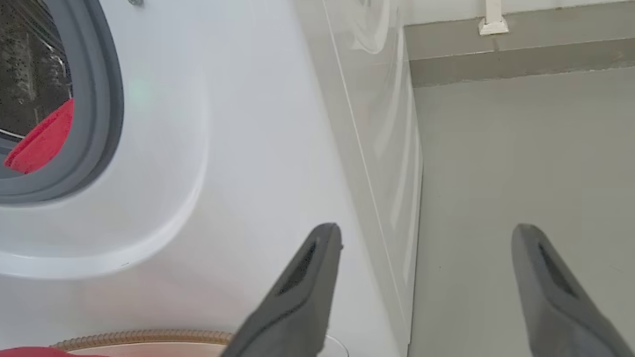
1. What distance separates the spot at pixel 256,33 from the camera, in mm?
265
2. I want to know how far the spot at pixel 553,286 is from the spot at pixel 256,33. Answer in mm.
229
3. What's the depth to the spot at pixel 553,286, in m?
0.077
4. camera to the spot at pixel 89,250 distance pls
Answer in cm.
46.5
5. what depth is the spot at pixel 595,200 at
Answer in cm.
64.2
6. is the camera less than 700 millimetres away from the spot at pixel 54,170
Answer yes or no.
yes
